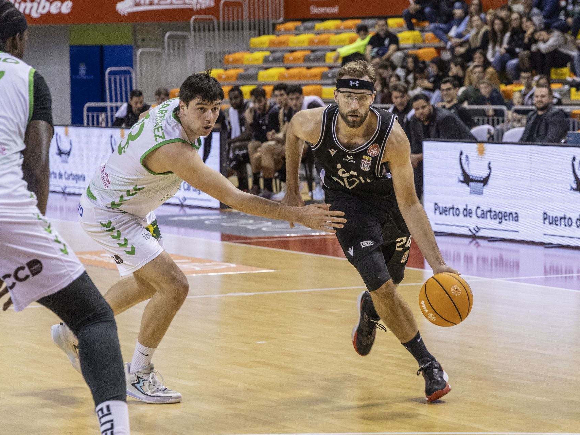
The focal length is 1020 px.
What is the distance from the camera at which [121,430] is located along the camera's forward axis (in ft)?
12.2

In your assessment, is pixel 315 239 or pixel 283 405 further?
pixel 315 239

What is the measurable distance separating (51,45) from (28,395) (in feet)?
74.4

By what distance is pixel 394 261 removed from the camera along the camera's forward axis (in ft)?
20.3

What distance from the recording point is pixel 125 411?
12.3 feet

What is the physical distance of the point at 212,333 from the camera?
7125mm

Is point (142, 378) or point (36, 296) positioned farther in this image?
point (142, 378)

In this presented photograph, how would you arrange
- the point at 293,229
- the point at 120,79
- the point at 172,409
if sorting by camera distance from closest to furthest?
the point at 172,409
the point at 293,229
the point at 120,79

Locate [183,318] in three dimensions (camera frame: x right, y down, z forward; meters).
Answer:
(-0.80, 0.76, 7.67)

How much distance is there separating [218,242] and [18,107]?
8210 millimetres

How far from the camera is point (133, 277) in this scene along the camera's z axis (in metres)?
5.74

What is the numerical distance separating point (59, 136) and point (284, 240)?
701cm

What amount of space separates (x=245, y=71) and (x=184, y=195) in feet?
27.7

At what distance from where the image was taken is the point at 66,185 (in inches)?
697

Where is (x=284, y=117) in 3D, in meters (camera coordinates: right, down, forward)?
(-0.09, -1.52, 15.49)

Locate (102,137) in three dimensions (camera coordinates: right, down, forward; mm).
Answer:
(-3080, -1308, 16693)

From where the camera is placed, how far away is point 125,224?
5538 millimetres

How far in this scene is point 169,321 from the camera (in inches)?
216

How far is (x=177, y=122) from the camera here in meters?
5.27

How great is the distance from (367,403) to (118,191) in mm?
1745

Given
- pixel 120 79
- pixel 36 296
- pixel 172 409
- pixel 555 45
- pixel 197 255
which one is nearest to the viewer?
pixel 36 296

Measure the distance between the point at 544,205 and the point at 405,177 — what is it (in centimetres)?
610

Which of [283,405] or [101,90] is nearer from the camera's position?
[283,405]
